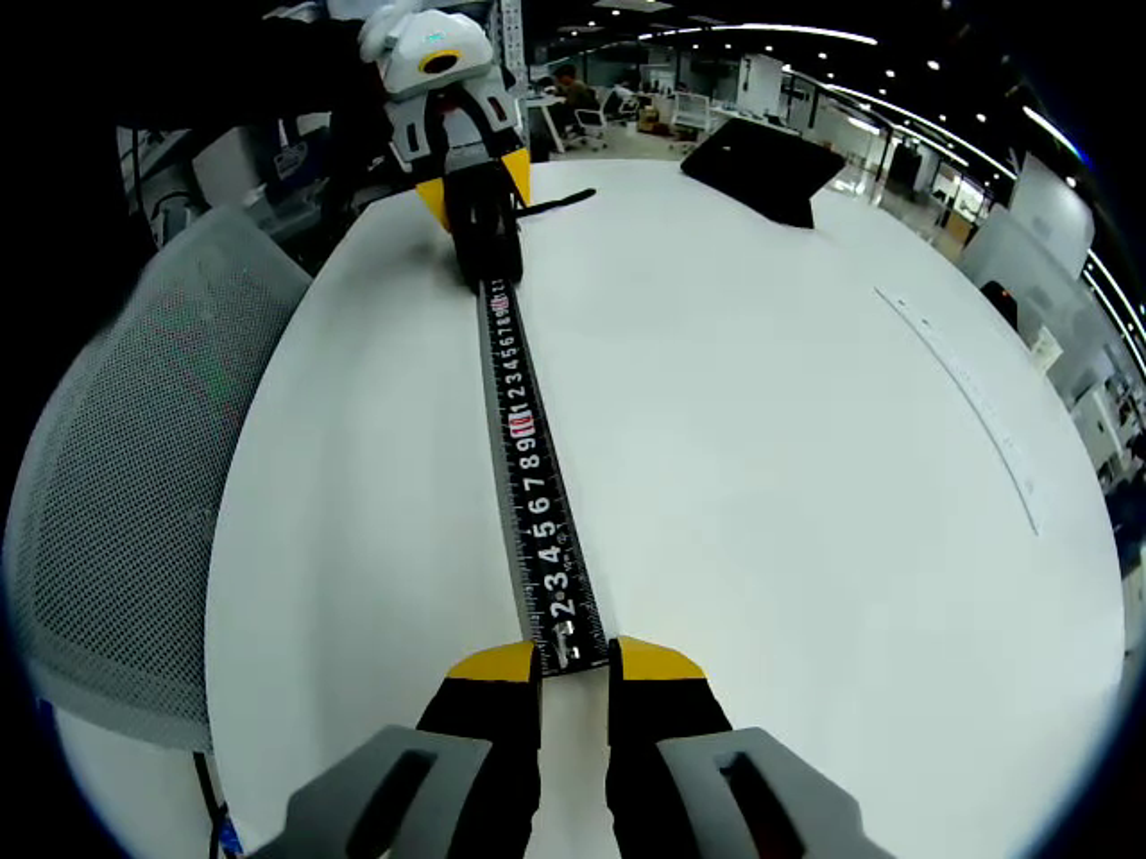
Prompt: Before I do anything, I need to know how wide the tape measure near <550, 577> is.
Response: 2.7 cm

Prompt: What's the depth to the tape measure near <550, 577>?
Response: 12.9 cm

